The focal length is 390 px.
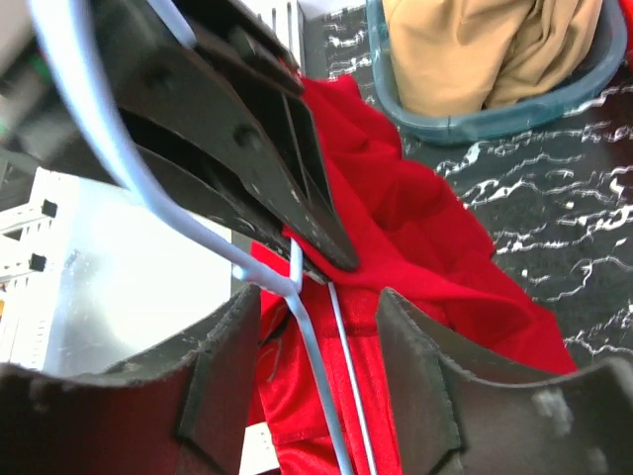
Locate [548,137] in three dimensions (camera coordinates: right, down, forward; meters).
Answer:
(0.266, -0.122, 0.448)

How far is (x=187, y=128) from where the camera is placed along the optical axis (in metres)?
0.112

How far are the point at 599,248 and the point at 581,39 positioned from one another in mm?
213

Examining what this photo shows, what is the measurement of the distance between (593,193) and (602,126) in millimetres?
84

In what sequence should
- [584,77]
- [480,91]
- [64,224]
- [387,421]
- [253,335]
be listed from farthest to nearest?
[64,224]
[480,91]
[584,77]
[387,421]
[253,335]

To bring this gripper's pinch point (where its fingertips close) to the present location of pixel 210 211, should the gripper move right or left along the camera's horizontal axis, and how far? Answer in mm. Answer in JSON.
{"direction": "left", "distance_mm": 39}

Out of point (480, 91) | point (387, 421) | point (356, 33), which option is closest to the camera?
point (387, 421)

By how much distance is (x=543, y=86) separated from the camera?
1.412 ft

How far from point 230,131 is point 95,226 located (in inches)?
26.09

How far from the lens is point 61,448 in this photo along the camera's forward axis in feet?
0.133

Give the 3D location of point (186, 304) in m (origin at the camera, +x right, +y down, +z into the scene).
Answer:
(-0.190, 0.089, 0.548)

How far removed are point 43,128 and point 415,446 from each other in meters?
0.123

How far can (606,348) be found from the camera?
1.194 feet

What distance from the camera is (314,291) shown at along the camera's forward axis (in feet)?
0.739

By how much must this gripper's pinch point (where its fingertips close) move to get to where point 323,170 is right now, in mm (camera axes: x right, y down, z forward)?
(3, -51, 25)

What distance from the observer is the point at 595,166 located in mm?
420

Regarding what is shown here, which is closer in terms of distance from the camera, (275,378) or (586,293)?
(275,378)

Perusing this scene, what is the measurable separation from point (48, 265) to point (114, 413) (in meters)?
0.779

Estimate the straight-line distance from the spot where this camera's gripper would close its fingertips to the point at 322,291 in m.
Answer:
0.075

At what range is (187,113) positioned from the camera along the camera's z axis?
108mm

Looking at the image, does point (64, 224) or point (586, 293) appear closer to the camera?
point (586, 293)

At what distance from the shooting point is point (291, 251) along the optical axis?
158 millimetres

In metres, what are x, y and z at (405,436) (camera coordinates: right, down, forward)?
(0.021, 0.049, 0.097)

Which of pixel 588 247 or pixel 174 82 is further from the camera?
pixel 588 247

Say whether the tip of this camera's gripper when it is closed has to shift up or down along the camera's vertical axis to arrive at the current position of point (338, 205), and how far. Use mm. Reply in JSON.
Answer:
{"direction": "up", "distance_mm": 37}

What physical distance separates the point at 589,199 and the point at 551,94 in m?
0.122

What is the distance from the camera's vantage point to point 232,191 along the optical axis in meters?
0.144
